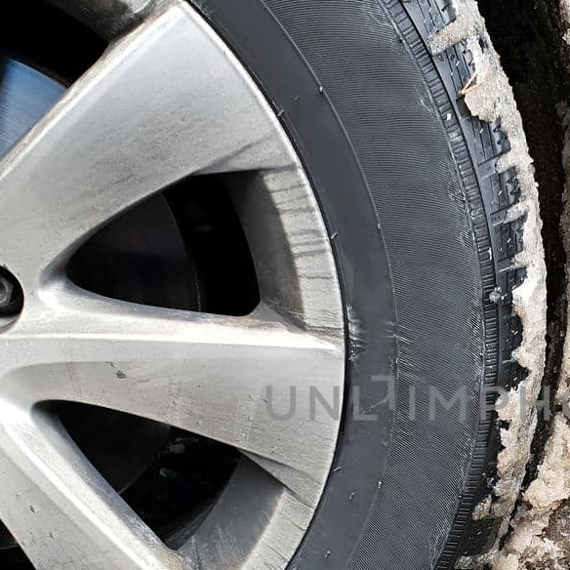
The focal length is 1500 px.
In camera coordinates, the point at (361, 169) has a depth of 27.4 in.
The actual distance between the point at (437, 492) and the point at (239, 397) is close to 4.2 in.
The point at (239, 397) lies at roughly 28.3 in from the camera.
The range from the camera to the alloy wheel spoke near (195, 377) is 28.2 in.
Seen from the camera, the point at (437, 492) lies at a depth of 28.9 in.
